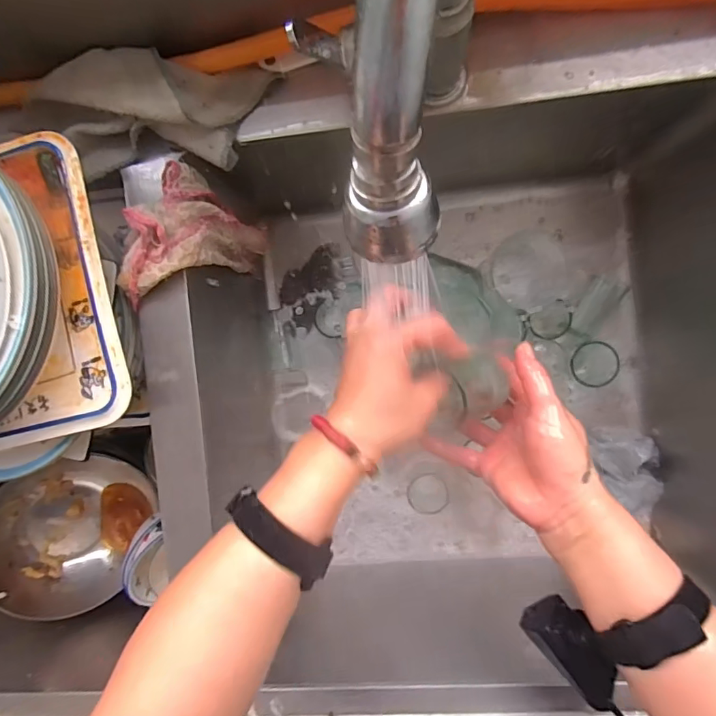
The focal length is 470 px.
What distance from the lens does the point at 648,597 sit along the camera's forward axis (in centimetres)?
29.2

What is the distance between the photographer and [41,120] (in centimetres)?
43.8

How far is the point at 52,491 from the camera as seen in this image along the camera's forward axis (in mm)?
619

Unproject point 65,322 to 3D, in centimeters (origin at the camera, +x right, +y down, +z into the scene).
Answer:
(-24.7, -3.0, 39.9)

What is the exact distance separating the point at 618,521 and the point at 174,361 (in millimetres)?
380

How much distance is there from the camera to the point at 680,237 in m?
0.535

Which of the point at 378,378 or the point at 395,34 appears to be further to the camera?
the point at 378,378

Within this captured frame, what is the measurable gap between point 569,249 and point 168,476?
0.572 m

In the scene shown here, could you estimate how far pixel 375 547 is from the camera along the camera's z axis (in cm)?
66.5

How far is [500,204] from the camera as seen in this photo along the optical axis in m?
0.629

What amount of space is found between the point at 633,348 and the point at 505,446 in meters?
0.350

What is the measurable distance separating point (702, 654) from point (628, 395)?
1.268ft

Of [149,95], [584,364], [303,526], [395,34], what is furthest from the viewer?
[584,364]

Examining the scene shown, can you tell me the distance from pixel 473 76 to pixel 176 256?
0.299 meters

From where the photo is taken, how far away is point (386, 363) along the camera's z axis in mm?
303

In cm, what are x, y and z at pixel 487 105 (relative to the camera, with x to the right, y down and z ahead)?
(11.3, -22.0, 41.0)

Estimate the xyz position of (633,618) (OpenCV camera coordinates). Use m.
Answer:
(0.170, 0.161, 0.291)

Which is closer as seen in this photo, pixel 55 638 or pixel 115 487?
pixel 55 638

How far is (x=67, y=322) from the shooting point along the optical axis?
0.400 meters

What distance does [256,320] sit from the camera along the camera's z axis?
64.9cm

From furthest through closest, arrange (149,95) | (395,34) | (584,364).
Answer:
(584,364) → (149,95) → (395,34)

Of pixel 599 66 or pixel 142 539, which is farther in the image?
pixel 142 539

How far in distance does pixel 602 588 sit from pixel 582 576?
0.045 feet
